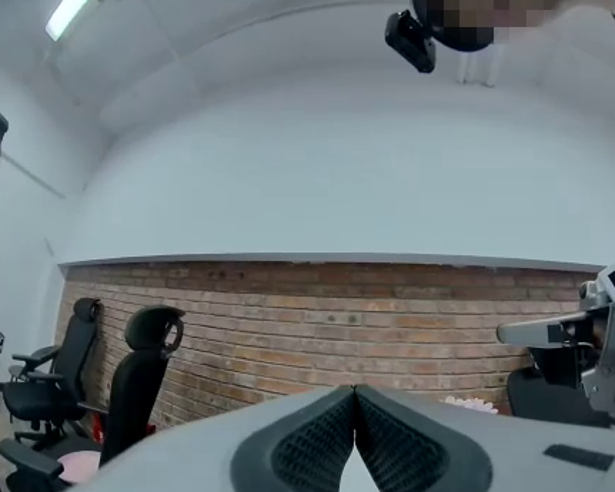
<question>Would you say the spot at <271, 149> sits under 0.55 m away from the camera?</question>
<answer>no</answer>
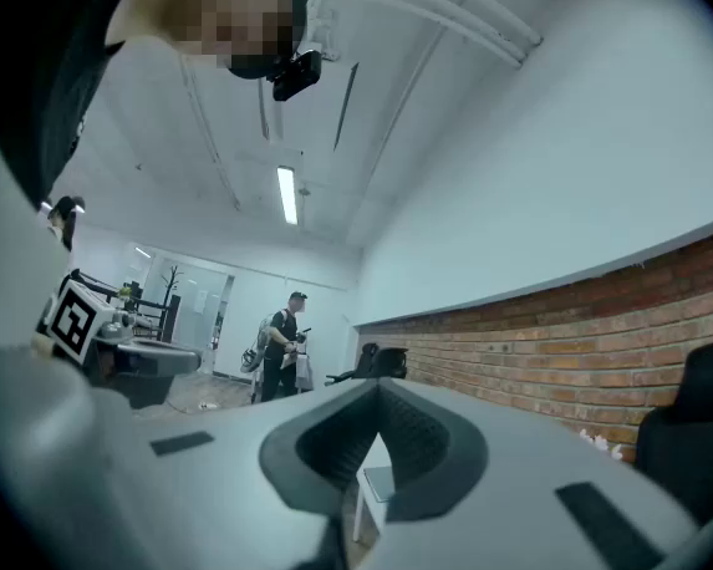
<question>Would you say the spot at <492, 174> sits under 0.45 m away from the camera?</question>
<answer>no</answer>
